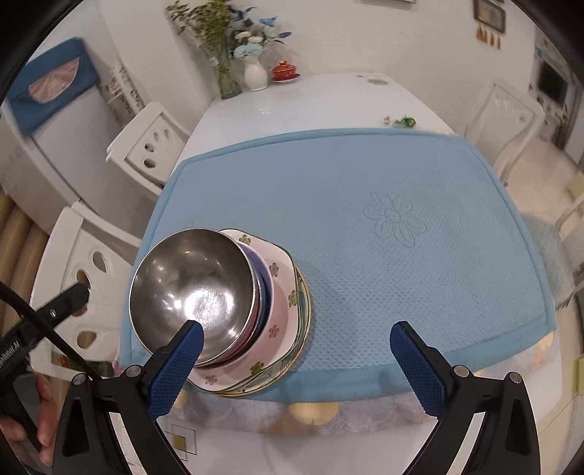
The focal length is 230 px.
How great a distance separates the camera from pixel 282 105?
57.2 cm

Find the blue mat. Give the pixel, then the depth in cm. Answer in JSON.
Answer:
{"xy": [365, 190], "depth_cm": 33.7}

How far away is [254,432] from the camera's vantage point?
20.1 cm

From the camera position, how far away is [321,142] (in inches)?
16.39

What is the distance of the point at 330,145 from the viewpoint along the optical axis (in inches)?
16.02

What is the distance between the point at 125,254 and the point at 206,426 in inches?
16.94

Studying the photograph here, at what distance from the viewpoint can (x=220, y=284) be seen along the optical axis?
0.18 metres

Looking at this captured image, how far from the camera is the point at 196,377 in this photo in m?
0.20

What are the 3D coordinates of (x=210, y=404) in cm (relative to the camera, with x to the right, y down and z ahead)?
(-10.3, 18.0, 22.1)

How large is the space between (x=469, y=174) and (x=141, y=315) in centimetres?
55.0

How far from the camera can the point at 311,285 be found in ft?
0.90

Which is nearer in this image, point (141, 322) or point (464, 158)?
point (141, 322)

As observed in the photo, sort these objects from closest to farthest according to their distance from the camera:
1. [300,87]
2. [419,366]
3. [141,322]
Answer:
1. [419,366]
2. [141,322]
3. [300,87]

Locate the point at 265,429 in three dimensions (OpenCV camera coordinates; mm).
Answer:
(-33, 196, 202)

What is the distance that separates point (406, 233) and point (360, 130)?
280 millimetres

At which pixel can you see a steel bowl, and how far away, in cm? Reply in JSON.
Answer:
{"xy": [190, 289], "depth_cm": 18.2}

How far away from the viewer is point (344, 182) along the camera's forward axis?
0.35m

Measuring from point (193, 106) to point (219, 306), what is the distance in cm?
86.3

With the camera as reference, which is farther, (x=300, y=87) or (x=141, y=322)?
(x=300, y=87)
